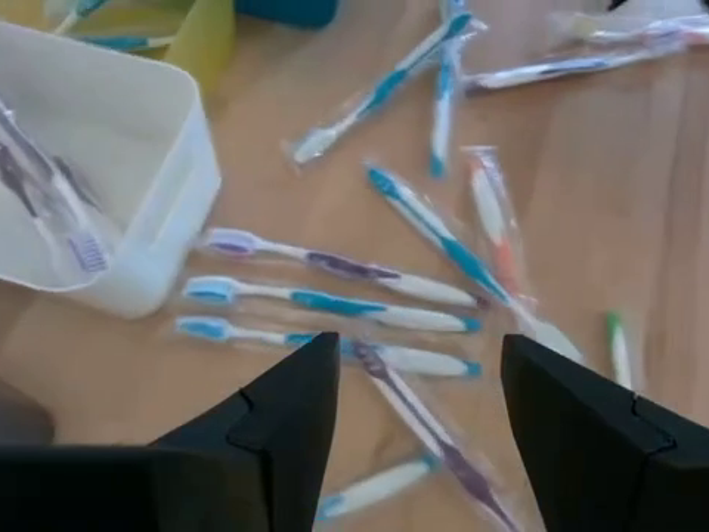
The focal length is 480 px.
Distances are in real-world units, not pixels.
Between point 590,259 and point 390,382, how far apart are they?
162mm

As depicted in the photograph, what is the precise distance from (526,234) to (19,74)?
0.341 m

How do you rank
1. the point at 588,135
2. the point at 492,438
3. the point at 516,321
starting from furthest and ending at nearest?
the point at 588,135
the point at 516,321
the point at 492,438

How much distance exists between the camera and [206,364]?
291 mm

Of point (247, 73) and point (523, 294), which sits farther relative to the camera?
point (247, 73)

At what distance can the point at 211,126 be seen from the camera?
35.6cm

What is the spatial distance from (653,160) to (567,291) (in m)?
0.133

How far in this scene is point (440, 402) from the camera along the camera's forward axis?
28.0cm

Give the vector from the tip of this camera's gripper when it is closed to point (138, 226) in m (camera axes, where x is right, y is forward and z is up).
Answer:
(-0.125, 0.140, 0.040)

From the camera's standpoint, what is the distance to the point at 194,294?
300 millimetres

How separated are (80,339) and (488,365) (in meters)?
0.250

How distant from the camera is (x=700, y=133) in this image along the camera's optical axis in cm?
35.6

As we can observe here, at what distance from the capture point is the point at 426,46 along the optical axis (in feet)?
1.202

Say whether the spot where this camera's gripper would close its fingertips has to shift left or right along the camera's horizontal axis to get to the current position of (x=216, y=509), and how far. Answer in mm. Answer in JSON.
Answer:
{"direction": "left", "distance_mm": 28}

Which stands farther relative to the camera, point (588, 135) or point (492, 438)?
point (588, 135)

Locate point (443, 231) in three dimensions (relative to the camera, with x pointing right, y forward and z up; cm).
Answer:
(5.9, 31.4, 2.3)

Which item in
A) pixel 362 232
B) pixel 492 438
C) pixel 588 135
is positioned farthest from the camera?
pixel 588 135

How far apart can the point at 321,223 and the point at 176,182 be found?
97 millimetres

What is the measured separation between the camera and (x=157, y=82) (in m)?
0.279

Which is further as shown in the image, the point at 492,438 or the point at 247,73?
the point at 247,73

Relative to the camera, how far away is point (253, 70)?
376mm

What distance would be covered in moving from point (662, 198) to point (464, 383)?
0.203 meters

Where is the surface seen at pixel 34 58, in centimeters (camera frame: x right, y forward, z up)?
(-18.9, 29.0, 12.3)

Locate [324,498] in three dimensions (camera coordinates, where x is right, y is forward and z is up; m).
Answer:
(-0.016, 0.259, -0.127)

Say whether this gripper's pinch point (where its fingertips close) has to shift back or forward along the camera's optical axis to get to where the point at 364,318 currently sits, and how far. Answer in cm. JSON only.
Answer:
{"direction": "forward", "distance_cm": 18.9}

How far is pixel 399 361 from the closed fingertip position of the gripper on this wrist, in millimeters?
179

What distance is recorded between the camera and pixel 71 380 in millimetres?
288
